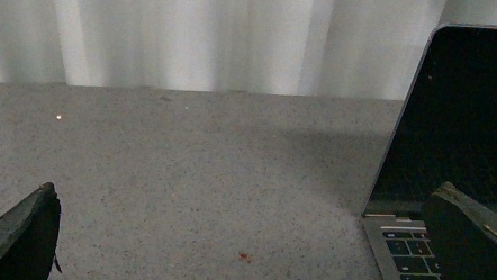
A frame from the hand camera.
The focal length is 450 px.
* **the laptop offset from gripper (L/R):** Right 0.22 meters
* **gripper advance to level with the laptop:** 0.23 meters
